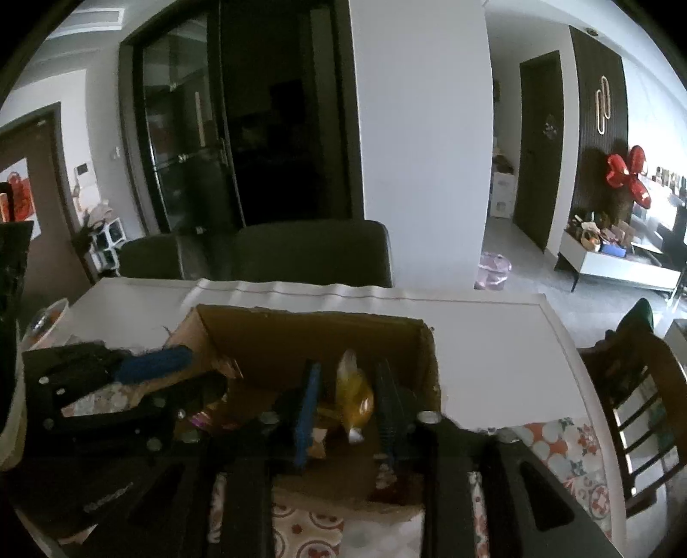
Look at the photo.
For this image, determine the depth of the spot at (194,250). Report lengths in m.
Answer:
Roughly 1.595 m.
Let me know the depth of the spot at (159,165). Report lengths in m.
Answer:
Estimated at 1.273 m.
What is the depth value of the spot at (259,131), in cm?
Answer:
Looks like 117.2 cm.
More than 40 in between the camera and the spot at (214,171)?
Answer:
yes
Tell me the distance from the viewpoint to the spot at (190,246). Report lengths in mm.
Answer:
About 1556 mm.
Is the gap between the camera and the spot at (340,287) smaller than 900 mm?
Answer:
yes
